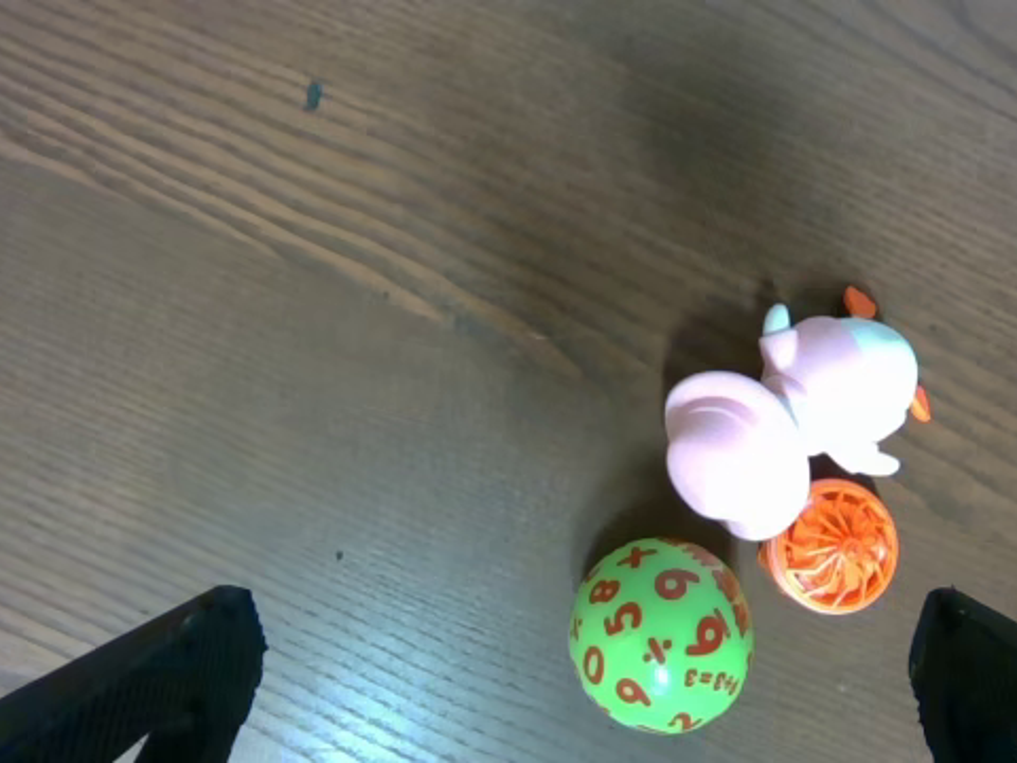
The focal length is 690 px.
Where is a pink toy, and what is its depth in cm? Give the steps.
Location: (835, 395)
Opposite edges: (671, 475), (909, 349)
Size in the image = √((909 - 671)² + (475 - 349)²) = 269 px
Real size ≈ 10.1 cm
Depth = focal length · real size / size in the image = 690 · 10.1 / 269 = 25.9 cm
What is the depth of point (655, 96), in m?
0.315
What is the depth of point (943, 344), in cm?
31.0
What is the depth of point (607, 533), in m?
0.288
